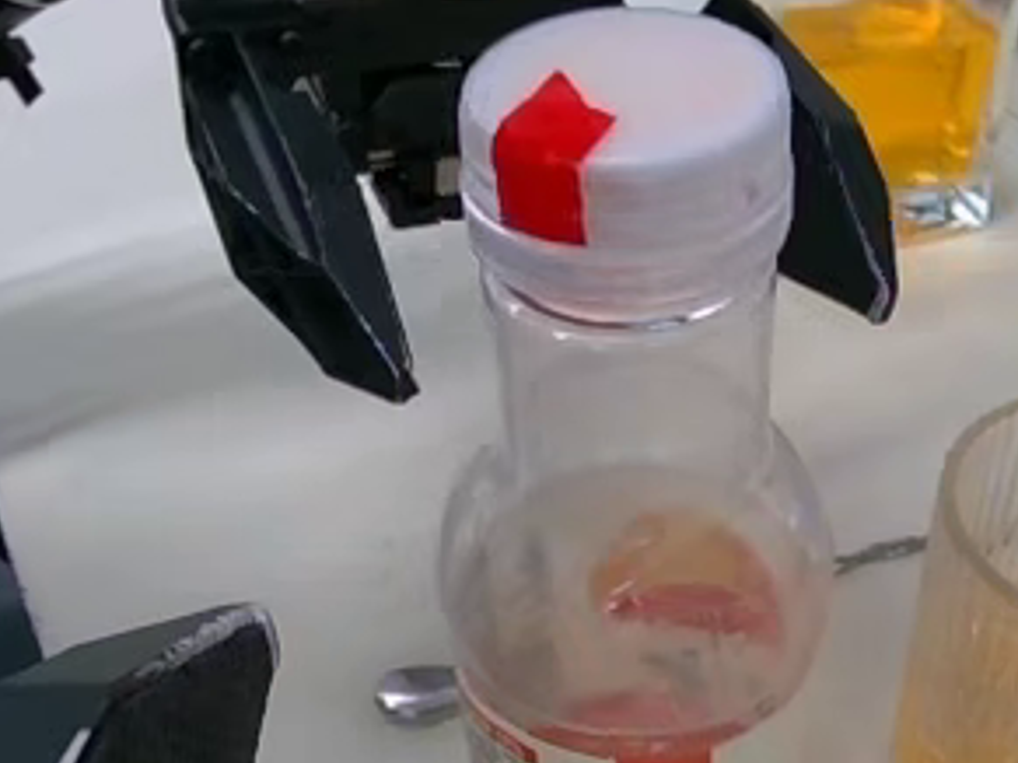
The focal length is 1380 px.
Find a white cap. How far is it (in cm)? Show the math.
Pixel: (634, 120)
Edge pixels: (463, 164), (792, 164)
Apparent span = 792 - 463 = 329 px
Real span ≈ 3.7 cm
Distance from the camera = focal length · real span / apparent span = 1380 · 3.7 / 329 = 15.5 cm
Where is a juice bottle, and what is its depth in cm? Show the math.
Pixel: (634, 558)
Edge pixels: (446, 533), (823, 533)
Apparent span = 823 - 446 = 377 px
Real span ≈ 5.5 cm
Distance from the camera = focal length · real span / apparent span = 1380 · 5.5 / 377 = 20.1 cm
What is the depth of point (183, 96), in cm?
20.8
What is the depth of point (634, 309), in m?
0.15
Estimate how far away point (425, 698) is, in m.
0.33
